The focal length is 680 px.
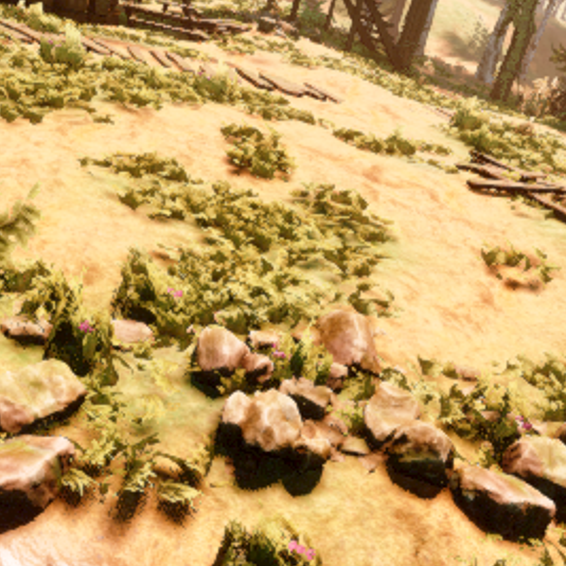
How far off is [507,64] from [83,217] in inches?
885

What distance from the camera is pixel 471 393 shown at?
4.72m

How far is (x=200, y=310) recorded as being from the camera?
5.00 meters

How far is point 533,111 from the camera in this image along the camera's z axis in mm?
21586

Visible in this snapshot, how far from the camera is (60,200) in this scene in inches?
241

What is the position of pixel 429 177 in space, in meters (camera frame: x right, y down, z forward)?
(1.84, -1.25, 9.13)

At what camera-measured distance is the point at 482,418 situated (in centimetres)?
456

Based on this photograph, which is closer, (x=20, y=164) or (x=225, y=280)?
(x=225, y=280)

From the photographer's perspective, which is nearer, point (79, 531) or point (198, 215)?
point (79, 531)

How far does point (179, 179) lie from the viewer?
7155mm

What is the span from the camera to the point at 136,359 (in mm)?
4412

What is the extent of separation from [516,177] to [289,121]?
3205mm

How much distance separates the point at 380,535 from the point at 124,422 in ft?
5.42

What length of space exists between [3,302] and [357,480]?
2.38 m

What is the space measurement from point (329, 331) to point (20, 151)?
3.79m

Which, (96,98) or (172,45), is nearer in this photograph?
(96,98)

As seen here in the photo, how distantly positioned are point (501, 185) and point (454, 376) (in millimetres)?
4434

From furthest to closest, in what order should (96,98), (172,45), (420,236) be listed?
(172,45)
(96,98)
(420,236)

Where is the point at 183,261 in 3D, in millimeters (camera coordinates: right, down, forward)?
(-807, -131, 5561)

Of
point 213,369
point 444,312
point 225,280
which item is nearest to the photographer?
point 213,369

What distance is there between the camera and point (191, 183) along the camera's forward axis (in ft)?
23.8

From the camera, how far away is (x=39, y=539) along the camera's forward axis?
3240mm

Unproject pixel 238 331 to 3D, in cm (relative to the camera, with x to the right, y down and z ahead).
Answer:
(-33, 39, 501)
